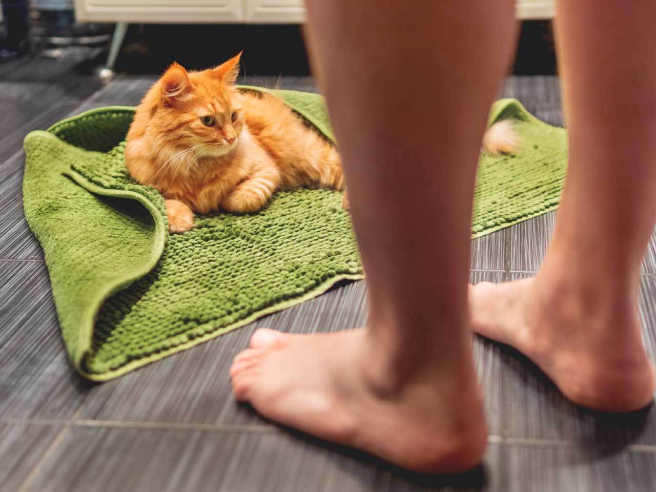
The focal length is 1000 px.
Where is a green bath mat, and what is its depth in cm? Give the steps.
Pixel: (224, 253)
Opposite edges: (46, 261), (562, 182)
Apparent size = sqrt((562 - 46)^2 + (261 - 182)^2) = 522 px
Physical size ≈ 61.8 cm
Distance = focal length * physical size / apparent size = 1000 * 61.8 / 522 = 118.4 cm
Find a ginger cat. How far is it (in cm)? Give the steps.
Pixel: (232, 145)
Opposite edges: (127, 140), (510, 150)
Apparent size = sqrt((510 - 127)^2 + (150 - 140)^2) = 383 px
Physical size ≈ 49.1 cm
Distance = focal length * physical size / apparent size = 1000 * 49.1 / 383 = 128.2 cm
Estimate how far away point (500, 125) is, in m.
1.44
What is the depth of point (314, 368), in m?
0.90
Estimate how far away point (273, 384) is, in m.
0.91
